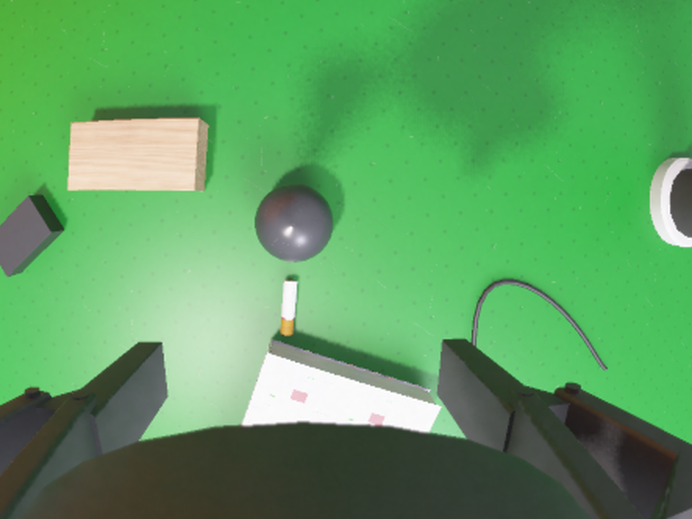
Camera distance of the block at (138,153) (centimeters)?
28.9 cm.
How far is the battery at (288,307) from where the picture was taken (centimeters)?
33.9 cm.
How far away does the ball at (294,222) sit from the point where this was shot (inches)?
11.2 in.
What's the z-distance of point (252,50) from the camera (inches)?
12.5 in.
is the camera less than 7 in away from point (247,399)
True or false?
False.
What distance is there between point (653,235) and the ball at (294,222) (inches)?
14.2 in.
